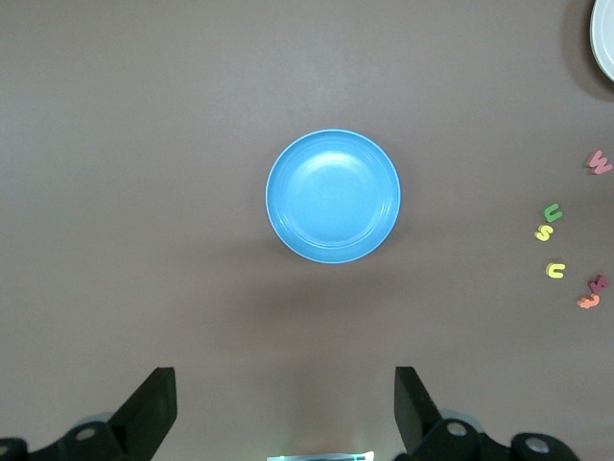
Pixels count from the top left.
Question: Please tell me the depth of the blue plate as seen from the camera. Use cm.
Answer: 56.1

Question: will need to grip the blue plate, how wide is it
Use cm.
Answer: 19.6

